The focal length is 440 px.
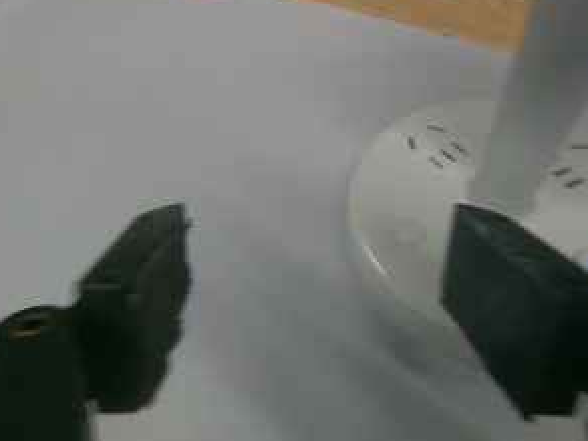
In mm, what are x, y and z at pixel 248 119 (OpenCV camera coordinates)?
(-27, -59, 254)

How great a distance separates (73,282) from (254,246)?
89 millimetres

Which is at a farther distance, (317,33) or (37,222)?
(317,33)

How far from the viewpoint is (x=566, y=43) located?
106 mm

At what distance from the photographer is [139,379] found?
7.1 cm

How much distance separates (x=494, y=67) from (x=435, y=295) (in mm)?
166

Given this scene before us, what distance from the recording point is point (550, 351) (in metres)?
0.069

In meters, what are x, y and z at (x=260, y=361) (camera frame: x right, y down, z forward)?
(-0.014, 0.057, 0.176)

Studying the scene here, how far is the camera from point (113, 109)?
27.5 centimetres

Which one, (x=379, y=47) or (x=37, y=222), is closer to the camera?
(x=37, y=222)

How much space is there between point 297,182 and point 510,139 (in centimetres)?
10.9

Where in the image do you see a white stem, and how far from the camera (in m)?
(568, 63), 0.109 m

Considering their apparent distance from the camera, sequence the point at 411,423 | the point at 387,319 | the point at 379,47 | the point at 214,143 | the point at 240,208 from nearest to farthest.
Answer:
the point at 411,423
the point at 387,319
the point at 240,208
the point at 214,143
the point at 379,47

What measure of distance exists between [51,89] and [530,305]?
32.2 centimetres

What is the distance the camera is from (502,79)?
249mm

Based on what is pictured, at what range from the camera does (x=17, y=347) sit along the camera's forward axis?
6.0cm

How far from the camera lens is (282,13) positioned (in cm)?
31.2

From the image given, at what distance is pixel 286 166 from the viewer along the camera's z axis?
0.232 metres
